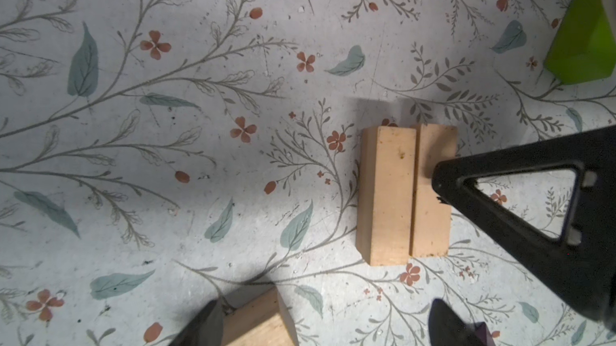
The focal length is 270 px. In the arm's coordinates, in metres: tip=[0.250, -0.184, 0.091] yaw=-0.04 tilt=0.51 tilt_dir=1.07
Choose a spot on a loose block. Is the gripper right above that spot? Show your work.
Loose block: at (263, 337)
Spot straight below the gripper: (291, 244)
Gap right in the image ≈ -0.019 m
Gap up in the image ≈ -0.036 m
Image right, in the arm's axes = (cos(yaw), sin(yaw)) = (cos(-0.04), sin(-0.04)) = (0.999, -0.040)
Image up, in the arm's axes = (-sin(yaw), cos(yaw)) = (0.040, 0.999)
Move = gap right × image right + gap up × image up = -0.019 × (0.999, -0.040) + (-0.036) × (0.040, 0.999) = (-0.020, -0.035) m
Target = tip + move = (0.250, -0.184) + (-0.020, -0.035) = (0.230, -0.219) m
Distance to move = √((-0.020)² + (-0.035)²) = 0.040 m
Lined up (within 0.02 m)? 0.040 ≥ 0.02, so no
